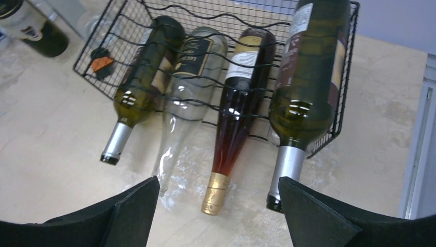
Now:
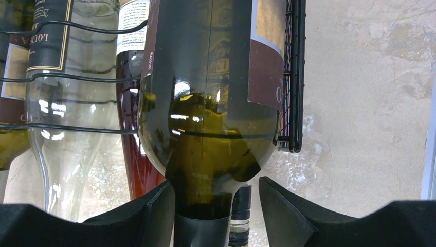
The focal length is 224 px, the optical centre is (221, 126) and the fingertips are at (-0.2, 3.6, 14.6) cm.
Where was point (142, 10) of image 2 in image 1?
[252, 58]
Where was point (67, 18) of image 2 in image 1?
[207, 51]
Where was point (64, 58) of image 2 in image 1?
[201, 71]
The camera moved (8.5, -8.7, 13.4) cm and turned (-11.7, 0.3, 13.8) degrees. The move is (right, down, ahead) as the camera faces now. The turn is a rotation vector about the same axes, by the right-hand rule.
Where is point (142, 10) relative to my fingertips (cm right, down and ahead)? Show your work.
Match in image 1: (252, 58)
Lens distortion: small
With the camera's turn undone = (252, 58) rotated by (11.7, -0.3, -13.8) degrees = (229, -2)
Shift in x = 229 - 142 = 87 px
Pixels from centre = 229 - 221 = 8 px
Depth = (focal length × move right - pixels from centre × move ahead) / shift = (224 × 8.5 - 8 × 13.4) / 87 = (1904 - 107.2) / 87 = 1796.8 / 87 = 20.7 cm
Right of the camera ≈ -7.4 cm
Down from the camera ≈ -10.9 cm
Offset = (right, down, depth) - fingertips = (-7.4, -10.9, 20.7) - (-0.2, 3.6, 14.6) = (-7.2, -14.5, 6.1) cm
Would closing now pinch that exact spot? no
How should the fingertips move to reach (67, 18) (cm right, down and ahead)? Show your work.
Match in image 1: (207, 51)
Lens distortion: small
With the camera's turn undone = (207, 51) rotated by (11.7, -0.3, -13.8) degrees = (179, 2)
Shift in x = 179 - 67 = 112 px
Pixels from centre = 179 - 221 = -42 px
Depth = (focal length × move right - pixels from centre × move ahead) / shift = (224 × 8.5 - (-42) × 13.4) / 112 = (1904 - (-562.8)) / 112 = 2466.8 / 112 = 22.0 cm
Right of the camera ≈ -15.4 cm
Down from the camera ≈ -10.8 cm
Offset = (right, down, depth) - fingertips = (-15.4, -10.8, 22.0) - (-0.2, 3.6, 14.6) = (-15.2, -14.4, 7.4) cm
Would closing now pinch that exact spot? no
